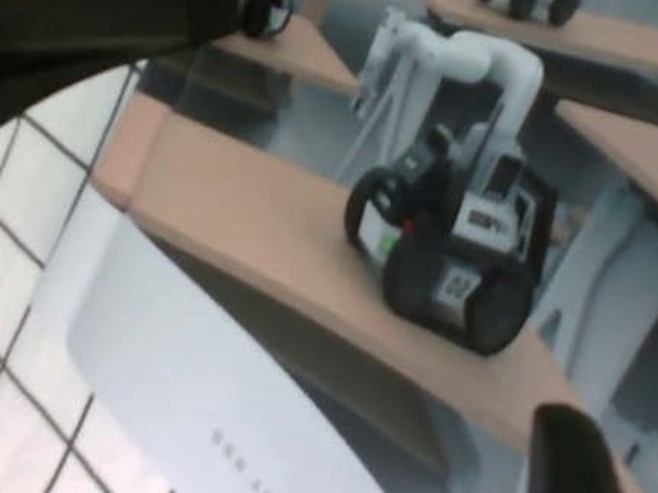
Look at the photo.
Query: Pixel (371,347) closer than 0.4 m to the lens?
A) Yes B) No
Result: A
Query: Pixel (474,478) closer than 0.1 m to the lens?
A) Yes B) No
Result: B
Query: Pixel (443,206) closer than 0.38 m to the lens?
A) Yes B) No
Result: A
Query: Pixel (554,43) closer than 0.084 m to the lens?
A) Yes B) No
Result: B
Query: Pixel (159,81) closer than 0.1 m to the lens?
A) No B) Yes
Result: A
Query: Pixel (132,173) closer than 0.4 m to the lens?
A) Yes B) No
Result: A
